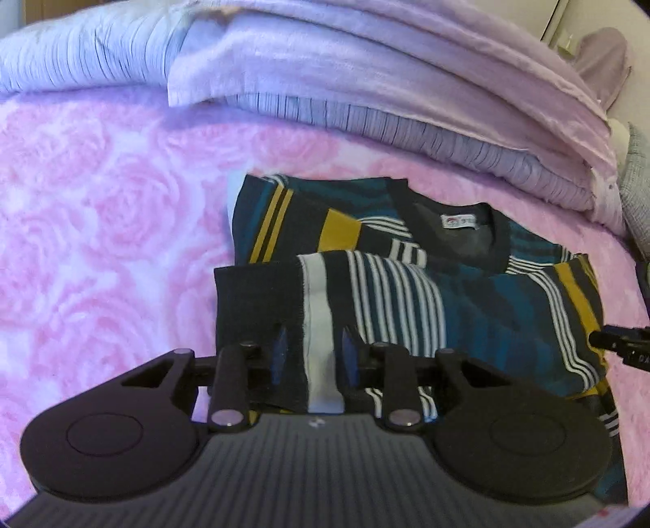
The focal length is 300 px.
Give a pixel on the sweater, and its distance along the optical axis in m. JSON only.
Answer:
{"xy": [466, 304], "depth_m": 0.208}

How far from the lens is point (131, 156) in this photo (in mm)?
274

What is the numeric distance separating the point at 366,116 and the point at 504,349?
1.020 ft

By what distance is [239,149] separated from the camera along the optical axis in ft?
1.03

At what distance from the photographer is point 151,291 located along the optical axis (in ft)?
0.65

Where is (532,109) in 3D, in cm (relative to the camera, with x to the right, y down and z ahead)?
(31.0, -21.8, 30.7)

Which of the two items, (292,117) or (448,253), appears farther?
(292,117)

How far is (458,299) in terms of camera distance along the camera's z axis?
208mm

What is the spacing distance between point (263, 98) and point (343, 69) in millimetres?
105

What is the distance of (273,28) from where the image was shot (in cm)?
27.2

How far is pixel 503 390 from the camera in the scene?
0.06 metres

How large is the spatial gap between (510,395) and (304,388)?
0.383 feet

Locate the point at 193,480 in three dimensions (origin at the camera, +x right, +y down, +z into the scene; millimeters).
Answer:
(-22, 40, 40)

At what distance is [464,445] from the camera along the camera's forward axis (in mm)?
48

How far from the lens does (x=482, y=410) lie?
0.06m

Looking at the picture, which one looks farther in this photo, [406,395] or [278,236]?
[278,236]

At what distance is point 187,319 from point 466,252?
0.28m

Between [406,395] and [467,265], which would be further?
[467,265]
